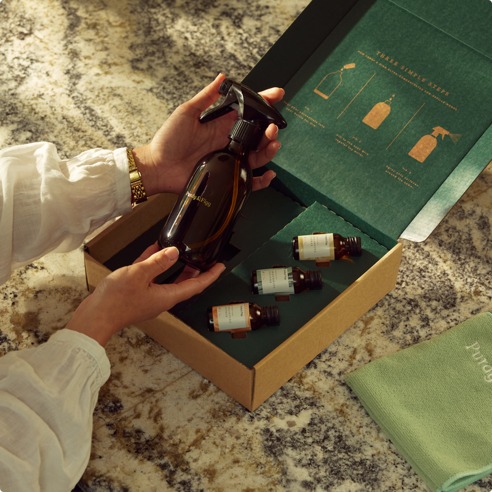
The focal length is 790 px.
Quick one: depth of the gold wristwatch at x=135, y=181?
Around 86.2 centimetres.

Tell me the distance between the camera and the black spray nozzle at x=245, y=112.
Estimated at 81.1 centimetres.

what is distance of the small amber glass bottle at x=242, y=317 to the camera
Approximately 79.7 centimetres.

Report the depth value at the black bottle cap at x=246, y=133.
80.7 centimetres from the camera.

Tell me the distance between the camera and the black trigger sprayer at x=219, y=180.
Its depth is about 80.2 centimetres.

The surface at x=474, y=336 is how far from the camera?
It's 82.9 centimetres away.

How far back from the lens is the surface at x=119, y=355?
It's 83.3 centimetres away.

